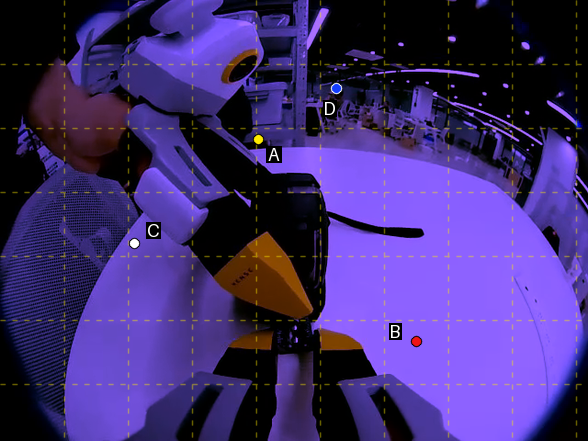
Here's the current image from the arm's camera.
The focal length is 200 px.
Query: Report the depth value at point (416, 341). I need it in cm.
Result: 12
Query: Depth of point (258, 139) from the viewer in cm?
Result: 88
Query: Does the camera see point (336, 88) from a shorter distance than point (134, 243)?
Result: No
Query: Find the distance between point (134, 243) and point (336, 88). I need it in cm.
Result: 594
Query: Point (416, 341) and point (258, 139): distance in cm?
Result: 100
